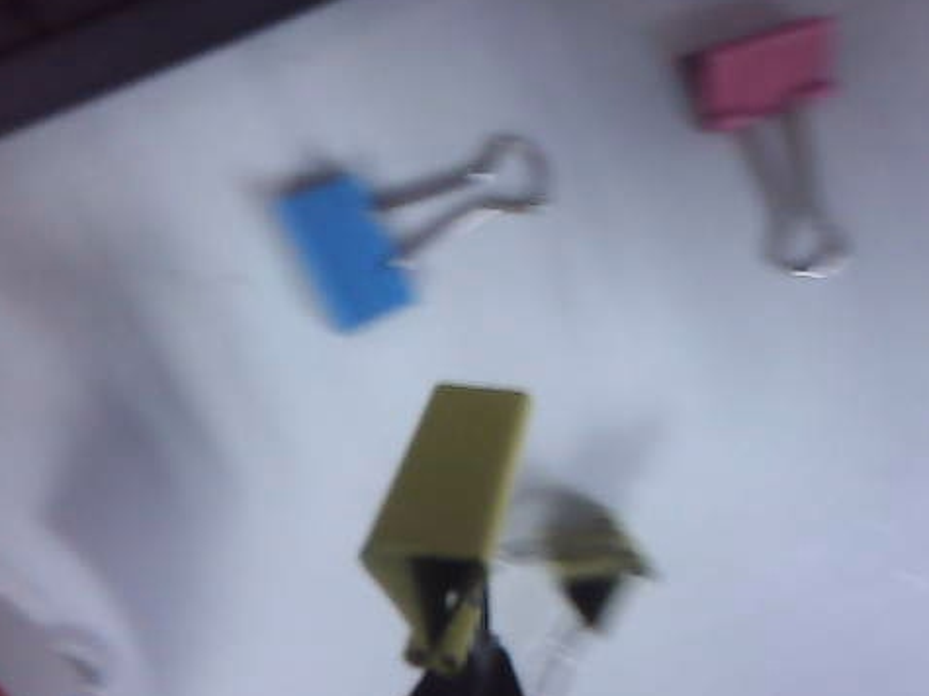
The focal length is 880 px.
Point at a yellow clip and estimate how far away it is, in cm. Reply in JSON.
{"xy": [431, 546], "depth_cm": 8.0}
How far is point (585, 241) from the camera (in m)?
0.169
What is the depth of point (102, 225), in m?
0.153
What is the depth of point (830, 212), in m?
0.178
